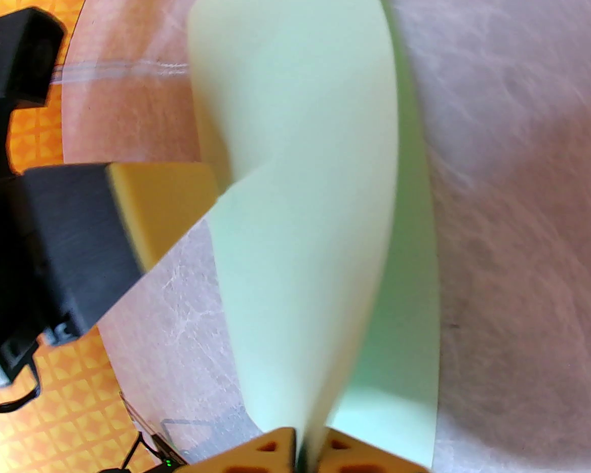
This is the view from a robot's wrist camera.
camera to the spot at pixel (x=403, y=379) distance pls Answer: Seen from the camera, the spot at pixel (x=403, y=379) lies at a depth of 93 millimeters.
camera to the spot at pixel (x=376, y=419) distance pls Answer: Seen from the camera, the spot at pixel (x=376, y=419) lies at a depth of 104 millimeters.
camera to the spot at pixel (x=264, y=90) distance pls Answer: Seen from the camera, the spot at pixel (x=264, y=90) lies at a depth of 110 millimeters.
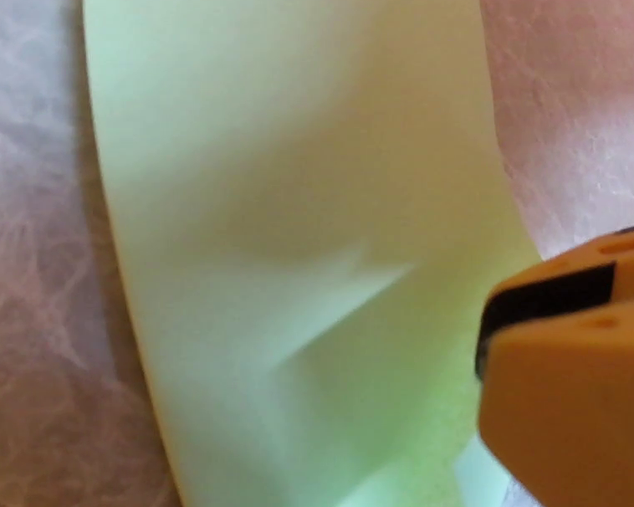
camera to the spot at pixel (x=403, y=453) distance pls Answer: Seen from the camera, the spot at pixel (x=403, y=453) lies at a depth of 119 millimeters.
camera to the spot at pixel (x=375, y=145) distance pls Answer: Seen from the camera, the spot at pixel (x=375, y=145) lies at a depth of 106 millimeters.
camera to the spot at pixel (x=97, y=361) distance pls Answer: Seen from the camera, the spot at pixel (x=97, y=361) lies at a depth of 75 millimeters.
